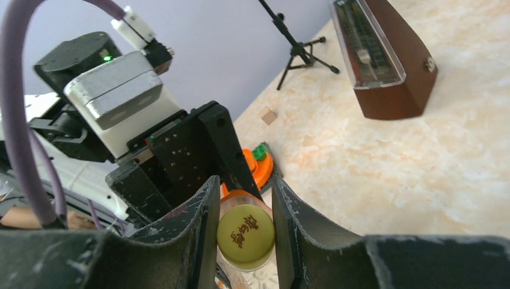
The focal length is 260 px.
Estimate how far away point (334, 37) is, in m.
0.70
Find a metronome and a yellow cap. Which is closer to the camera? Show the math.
Metronome: at (392, 69), depth ≈ 35.0 cm
Yellow cap: at (245, 236), depth ≈ 12.3 cm
Comparison: 12.3 < 35.0
Closer to the camera: yellow cap
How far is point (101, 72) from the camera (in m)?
0.14
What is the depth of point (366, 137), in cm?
42.0
